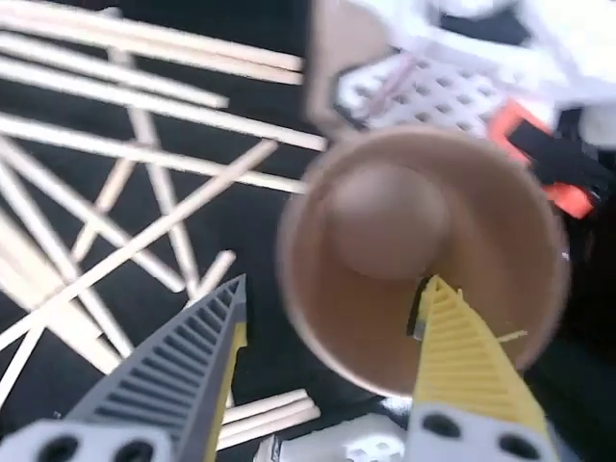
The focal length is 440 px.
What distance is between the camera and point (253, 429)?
0.224 meters

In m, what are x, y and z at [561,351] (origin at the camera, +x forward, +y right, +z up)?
(0.207, 0.125, -0.060)

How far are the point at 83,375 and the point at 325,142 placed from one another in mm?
172

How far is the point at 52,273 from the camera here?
0.221 metres

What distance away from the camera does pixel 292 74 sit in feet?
0.656

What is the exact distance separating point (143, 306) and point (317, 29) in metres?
0.157

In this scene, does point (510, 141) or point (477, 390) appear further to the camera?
point (510, 141)

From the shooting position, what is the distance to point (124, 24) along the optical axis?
203 millimetres

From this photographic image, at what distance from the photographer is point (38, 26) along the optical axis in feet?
0.674

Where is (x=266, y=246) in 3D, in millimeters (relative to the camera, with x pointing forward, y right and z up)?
(213, -15, -11)

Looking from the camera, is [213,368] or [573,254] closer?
[213,368]

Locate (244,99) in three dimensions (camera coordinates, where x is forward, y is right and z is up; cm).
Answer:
(20.4, -2.4, 5.9)

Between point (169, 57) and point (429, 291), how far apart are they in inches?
6.20

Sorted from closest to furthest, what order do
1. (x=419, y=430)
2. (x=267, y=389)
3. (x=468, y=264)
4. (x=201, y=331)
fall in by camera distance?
(x=419, y=430) → (x=201, y=331) → (x=468, y=264) → (x=267, y=389)

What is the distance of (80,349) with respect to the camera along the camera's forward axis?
0.740 ft

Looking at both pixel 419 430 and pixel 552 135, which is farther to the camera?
pixel 552 135

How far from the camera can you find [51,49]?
0.679 feet

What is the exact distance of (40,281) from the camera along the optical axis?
22.1 centimetres

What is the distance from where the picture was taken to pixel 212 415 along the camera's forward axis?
3.63 inches

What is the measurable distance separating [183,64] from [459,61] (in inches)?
4.86

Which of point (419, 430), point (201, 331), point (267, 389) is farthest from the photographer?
point (267, 389)

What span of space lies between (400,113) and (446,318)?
0.110m

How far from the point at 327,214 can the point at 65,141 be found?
5.17 inches
